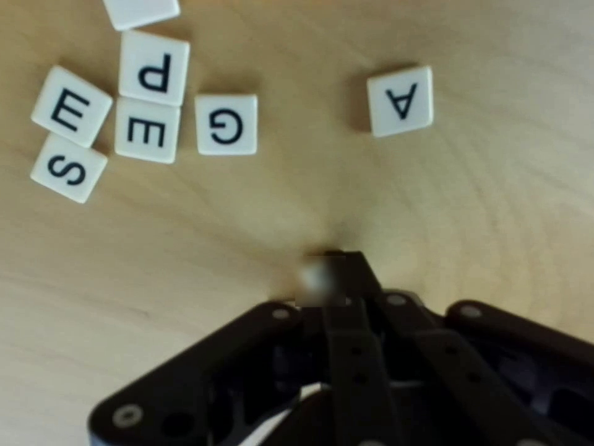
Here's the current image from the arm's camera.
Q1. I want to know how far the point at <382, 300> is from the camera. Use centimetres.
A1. Roughly 13.0 cm

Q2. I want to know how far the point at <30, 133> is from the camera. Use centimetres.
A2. Roughly 13.8 cm

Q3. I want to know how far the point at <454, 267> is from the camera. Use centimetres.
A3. Roughly 18.3 cm

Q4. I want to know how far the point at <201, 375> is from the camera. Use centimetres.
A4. Roughly 9.5 cm

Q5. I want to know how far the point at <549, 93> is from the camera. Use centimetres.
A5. Roughly 15.1 cm

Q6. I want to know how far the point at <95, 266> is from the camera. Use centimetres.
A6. Roughly 16.5 cm

